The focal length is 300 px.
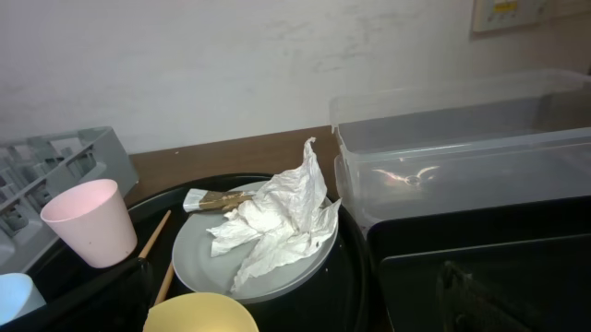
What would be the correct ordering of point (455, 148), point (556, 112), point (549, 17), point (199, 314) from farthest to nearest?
point (549, 17)
point (556, 112)
point (455, 148)
point (199, 314)

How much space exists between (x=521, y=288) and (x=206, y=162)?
0.483 metres

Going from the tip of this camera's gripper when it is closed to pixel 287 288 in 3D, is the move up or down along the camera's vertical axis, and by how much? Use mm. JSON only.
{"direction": "down", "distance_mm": 79}

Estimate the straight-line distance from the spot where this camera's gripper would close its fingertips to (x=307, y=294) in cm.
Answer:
20.1

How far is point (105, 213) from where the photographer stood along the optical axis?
1.049 feet

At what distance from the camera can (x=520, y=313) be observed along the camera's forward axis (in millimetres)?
62

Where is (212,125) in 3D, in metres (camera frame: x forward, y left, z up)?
(0.621, 0.166, 0.082)

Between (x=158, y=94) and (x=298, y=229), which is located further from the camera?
(x=158, y=94)

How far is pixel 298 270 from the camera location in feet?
0.993

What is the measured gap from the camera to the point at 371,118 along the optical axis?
0.450 meters

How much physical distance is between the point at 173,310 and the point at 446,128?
0.445m

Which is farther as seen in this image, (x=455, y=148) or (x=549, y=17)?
(x=549, y=17)

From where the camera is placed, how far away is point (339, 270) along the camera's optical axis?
0.295 metres

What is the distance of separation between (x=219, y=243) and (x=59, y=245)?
0.664ft

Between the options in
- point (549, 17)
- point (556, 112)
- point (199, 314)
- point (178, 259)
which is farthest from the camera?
point (549, 17)

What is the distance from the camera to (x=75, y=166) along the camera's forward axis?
0.416 metres

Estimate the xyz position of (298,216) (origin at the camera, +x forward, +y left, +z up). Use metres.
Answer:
(0.320, -0.006, -0.054)

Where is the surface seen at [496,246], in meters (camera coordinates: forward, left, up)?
(0.294, -0.201, -0.081)

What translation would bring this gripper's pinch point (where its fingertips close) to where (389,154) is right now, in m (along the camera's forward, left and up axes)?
(0.182, -0.089, 0.045)

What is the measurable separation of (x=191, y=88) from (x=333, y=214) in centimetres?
40.4

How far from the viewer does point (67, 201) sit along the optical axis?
1.119ft

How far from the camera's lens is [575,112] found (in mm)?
388

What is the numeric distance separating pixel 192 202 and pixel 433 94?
374mm

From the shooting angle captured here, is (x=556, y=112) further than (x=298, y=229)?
Yes

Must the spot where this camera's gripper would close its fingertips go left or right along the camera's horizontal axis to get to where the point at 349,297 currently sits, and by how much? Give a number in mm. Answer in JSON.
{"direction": "right", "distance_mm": 51}

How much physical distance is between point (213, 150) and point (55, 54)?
0.334 metres

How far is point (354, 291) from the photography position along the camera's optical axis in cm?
26.9
